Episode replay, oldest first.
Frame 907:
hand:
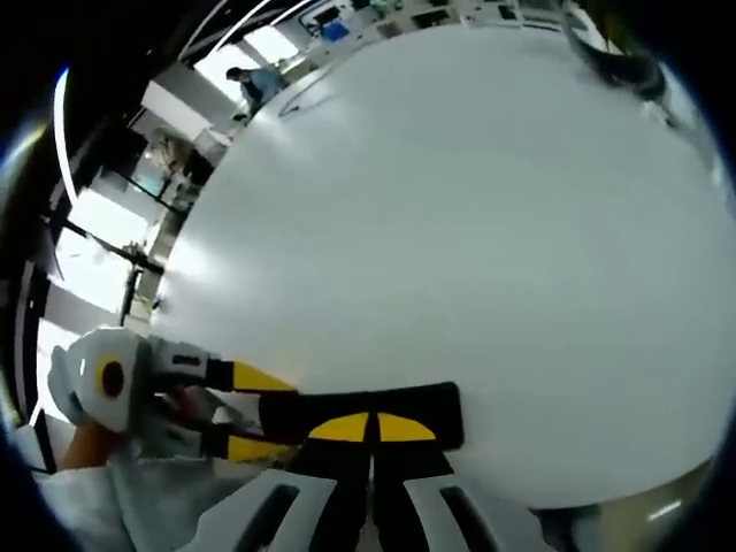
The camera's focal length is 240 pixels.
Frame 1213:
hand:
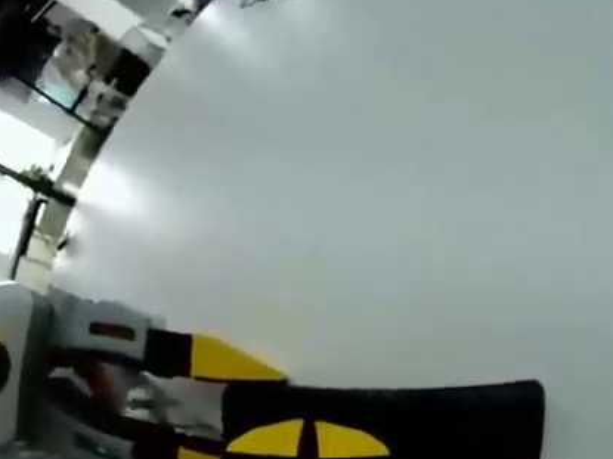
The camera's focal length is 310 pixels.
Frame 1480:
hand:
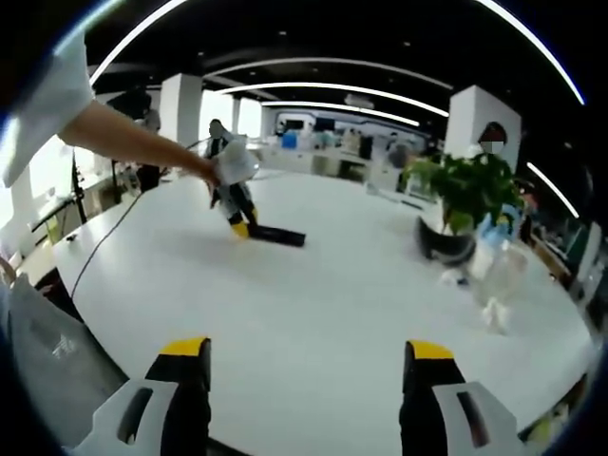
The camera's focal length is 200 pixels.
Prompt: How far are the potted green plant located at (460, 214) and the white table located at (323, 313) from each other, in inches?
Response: 16.5 inches

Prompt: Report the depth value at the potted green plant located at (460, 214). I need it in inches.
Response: 15.4 inches

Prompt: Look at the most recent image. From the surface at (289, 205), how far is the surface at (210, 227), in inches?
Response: 10.4 inches

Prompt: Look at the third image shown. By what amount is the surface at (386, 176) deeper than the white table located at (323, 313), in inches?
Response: 88.3 inches

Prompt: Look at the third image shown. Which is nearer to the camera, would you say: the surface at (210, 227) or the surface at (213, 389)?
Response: The surface at (213, 389)

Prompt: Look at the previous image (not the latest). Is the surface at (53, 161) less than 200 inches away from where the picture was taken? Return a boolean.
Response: True

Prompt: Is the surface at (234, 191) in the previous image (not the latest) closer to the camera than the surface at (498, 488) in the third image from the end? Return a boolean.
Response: False

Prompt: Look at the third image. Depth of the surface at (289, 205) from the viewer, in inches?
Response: 24.7 inches

